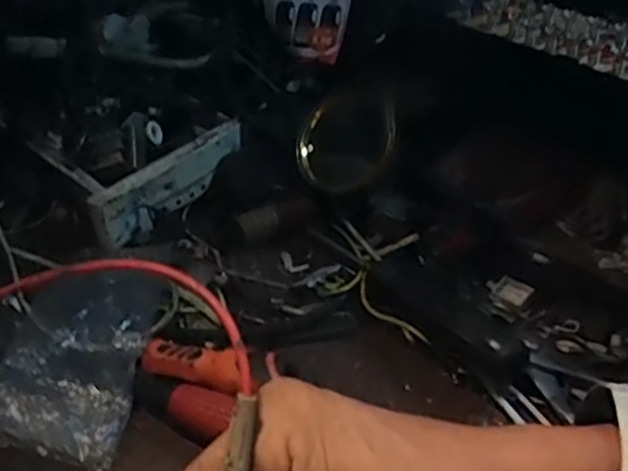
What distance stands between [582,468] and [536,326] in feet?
0.578

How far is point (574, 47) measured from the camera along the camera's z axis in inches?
17.38

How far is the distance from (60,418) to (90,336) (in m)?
0.056

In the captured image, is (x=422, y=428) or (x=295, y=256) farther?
(x=295, y=256)

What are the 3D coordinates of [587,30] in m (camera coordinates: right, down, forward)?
(0.179, -0.134, 0.464)

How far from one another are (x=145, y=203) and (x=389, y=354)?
0.630 ft

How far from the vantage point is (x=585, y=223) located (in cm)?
42.2

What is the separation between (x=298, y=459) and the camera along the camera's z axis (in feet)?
0.746

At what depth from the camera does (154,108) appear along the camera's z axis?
0.533 m

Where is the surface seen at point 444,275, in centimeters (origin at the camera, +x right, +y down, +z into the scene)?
(8.0, 2.4, 43.8)

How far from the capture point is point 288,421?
231 millimetres

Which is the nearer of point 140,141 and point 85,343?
point 85,343

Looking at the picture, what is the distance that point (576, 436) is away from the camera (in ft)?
0.837

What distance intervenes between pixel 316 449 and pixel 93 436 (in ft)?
0.482

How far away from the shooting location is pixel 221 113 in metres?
0.530

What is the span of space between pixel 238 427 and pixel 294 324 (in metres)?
0.189

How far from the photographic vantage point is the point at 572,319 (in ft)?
1.343

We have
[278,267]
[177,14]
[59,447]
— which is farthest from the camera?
[177,14]

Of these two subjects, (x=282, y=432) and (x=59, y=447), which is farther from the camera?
(x=59, y=447)

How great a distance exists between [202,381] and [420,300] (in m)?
0.129

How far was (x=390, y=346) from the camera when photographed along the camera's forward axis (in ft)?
1.319

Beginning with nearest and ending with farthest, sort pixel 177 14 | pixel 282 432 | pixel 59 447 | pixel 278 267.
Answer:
pixel 282 432
pixel 59 447
pixel 278 267
pixel 177 14

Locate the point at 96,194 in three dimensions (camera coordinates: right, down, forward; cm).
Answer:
(-14.3, -2.7, 46.2)
